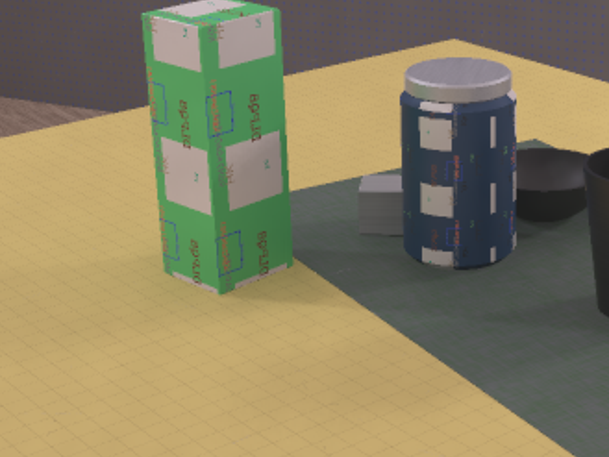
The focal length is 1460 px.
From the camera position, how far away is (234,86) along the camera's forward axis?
1.068 m

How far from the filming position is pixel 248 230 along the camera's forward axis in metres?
1.113

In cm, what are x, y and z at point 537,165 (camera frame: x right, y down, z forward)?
(20.5, -5.5, 127.3)

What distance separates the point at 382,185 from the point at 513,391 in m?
0.303

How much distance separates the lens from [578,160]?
125.8cm

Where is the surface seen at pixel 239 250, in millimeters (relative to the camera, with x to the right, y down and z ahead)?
(-48, 17, 1111)

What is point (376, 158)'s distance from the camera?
1.390 m

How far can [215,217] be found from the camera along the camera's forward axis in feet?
3.565

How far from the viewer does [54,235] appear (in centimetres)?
123.9

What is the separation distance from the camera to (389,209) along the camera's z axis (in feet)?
3.920

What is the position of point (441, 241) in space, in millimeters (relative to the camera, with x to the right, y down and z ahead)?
(105, 10, 1119)

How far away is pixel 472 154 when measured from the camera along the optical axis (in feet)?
3.576

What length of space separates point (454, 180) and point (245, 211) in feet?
0.520

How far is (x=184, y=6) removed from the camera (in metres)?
1.096
